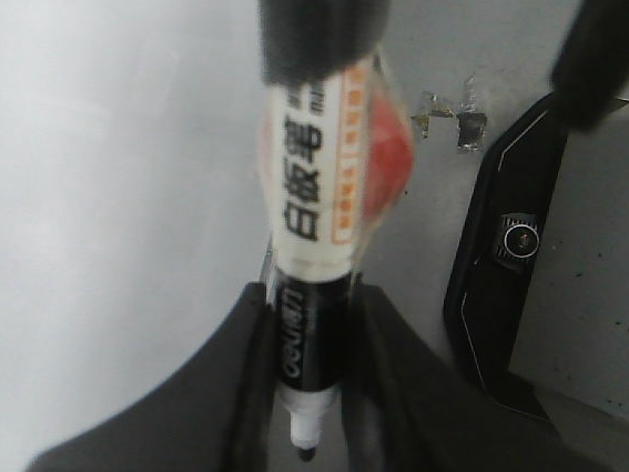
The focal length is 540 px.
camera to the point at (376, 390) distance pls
82mm
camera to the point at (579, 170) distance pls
775mm
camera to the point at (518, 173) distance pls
899mm
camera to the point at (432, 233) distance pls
1023mm
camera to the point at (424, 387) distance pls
76mm
